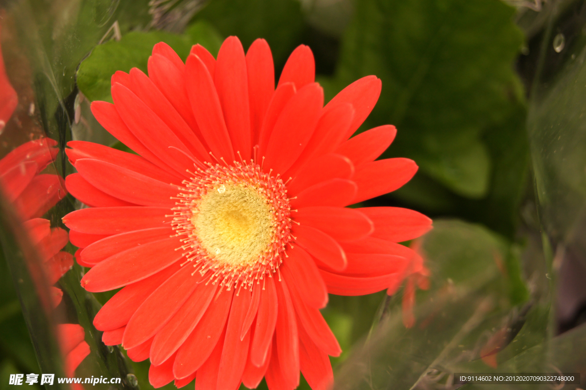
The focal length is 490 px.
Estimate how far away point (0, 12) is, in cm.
9.0
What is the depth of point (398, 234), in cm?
9.5
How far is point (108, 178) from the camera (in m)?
0.10
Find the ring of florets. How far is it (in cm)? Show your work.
Pixel: (234, 223)
Edge pixels: (217, 164), (250, 287)
Apparent span = √((250 − 217)² + (287 − 164)²) = 127 px
Physical span ≈ 3.2 cm
Distance from the camera = focal length × physical span / apparent span = 490 × 3.2 / 127 = 12.3 cm
